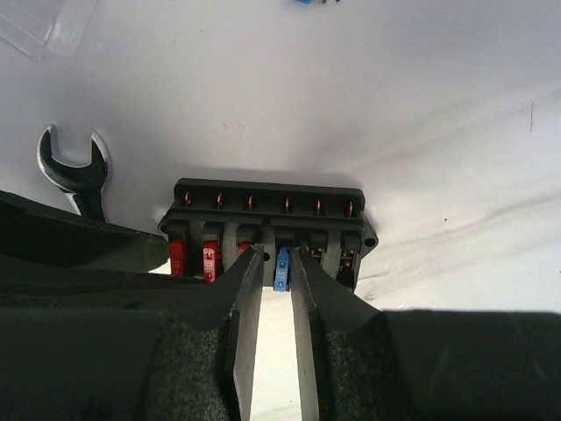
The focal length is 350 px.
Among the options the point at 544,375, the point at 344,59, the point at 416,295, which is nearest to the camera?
the point at 544,375

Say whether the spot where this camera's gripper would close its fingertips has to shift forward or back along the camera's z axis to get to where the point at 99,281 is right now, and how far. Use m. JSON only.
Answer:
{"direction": "back", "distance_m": 0.029}

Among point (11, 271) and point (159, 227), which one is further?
point (159, 227)

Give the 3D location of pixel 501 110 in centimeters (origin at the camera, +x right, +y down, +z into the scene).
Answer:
(10.0, -4.7, 15.5)

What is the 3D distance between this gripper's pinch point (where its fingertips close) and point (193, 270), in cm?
4.5

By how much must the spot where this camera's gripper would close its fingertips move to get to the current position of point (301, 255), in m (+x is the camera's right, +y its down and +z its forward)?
(0.013, -0.002, -0.020)

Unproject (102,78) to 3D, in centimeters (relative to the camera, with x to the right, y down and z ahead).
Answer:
(-8.2, -6.1, 15.5)

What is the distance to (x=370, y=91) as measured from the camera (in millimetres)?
154

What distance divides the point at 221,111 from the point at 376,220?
0.315ft

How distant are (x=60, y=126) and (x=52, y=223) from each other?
52 millimetres

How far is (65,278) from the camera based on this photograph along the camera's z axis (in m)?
0.11

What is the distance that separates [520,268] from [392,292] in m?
0.07

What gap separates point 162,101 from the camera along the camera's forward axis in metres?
0.16

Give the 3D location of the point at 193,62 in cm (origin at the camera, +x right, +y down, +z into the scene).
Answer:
(-4.0, -6.6, 15.1)

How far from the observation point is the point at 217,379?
0.06 m

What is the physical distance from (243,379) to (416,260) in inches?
5.79

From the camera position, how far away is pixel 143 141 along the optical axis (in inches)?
6.60

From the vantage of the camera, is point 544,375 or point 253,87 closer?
point 544,375

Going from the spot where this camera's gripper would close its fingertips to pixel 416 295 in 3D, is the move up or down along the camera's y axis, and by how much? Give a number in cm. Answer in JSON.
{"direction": "down", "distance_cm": 3.1}

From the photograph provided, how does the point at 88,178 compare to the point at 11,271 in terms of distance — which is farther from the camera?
the point at 88,178

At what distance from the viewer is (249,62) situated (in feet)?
0.49

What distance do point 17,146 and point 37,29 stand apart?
0.06m

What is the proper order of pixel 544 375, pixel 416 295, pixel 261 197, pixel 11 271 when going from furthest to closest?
pixel 416 295, pixel 261 197, pixel 11 271, pixel 544 375

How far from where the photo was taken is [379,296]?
0.20 meters

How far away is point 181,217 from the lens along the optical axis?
6.25 inches

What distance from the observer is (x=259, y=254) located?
0.425ft

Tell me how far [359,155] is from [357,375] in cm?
13.8
